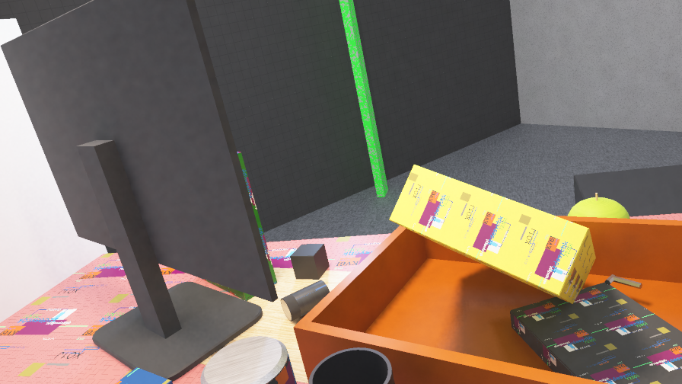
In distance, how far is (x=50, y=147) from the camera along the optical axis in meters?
0.767

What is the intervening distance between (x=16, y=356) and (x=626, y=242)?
0.841 metres

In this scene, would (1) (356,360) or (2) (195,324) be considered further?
(2) (195,324)

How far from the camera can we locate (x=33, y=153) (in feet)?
3.072

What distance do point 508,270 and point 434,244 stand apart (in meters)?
0.307

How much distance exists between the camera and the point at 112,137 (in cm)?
60.3

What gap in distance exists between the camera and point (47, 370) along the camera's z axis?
671 mm

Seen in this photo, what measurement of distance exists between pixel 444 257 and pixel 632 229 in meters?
0.247

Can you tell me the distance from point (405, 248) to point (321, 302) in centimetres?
18.3

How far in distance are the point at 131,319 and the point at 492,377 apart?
554mm

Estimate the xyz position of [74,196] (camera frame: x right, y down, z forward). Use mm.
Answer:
(-417, 7, 777)

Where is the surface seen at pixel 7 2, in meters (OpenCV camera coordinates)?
(-1.488, -0.844, 2.211)

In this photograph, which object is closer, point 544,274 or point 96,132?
point 544,274

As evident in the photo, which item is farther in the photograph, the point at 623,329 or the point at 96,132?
the point at 96,132

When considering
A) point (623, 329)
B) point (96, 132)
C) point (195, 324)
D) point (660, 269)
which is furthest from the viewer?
point (195, 324)

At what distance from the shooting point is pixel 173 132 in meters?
0.501

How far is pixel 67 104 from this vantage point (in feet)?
2.159

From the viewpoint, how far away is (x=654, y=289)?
56.3 cm

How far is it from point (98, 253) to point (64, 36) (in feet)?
1.964

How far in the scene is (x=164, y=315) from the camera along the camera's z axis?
26.08 inches

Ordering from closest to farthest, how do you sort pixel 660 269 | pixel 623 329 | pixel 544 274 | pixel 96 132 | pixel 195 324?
pixel 544 274, pixel 623 329, pixel 660 269, pixel 96 132, pixel 195 324

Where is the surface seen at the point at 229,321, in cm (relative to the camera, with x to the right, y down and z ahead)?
(-15.1, 17.6, 67.3)

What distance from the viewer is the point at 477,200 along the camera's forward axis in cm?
44.6
